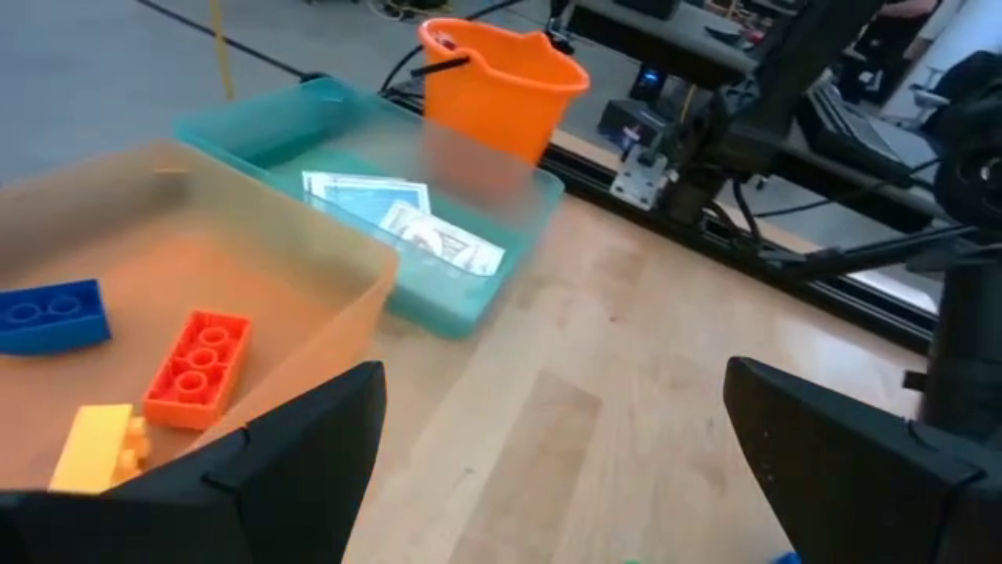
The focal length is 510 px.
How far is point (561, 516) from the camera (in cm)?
27.8
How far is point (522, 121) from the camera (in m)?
0.438
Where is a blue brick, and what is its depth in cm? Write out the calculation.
Pixel: (54, 320)
Edges: (47, 285), (57, 353)
Size in the image = √((57 - 47)² + (353 - 285)²) = 69 px
Physical size ≈ 3.6 cm
Depth = focal length · physical size / size in the image = 510 · 3.6 / 69 = 26.6 cm
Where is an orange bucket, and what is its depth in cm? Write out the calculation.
Pixel: (498, 99)
Edges: (425, 48), (564, 112)
Size in the image = √((564 - 425)² + (112 - 48)²) = 153 px
Physical size ≈ 13.1 cm
Depth = focal length · physical size / size in the image = 510 · 13.1 / 153 = 43.7 cm
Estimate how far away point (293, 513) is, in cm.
7.0
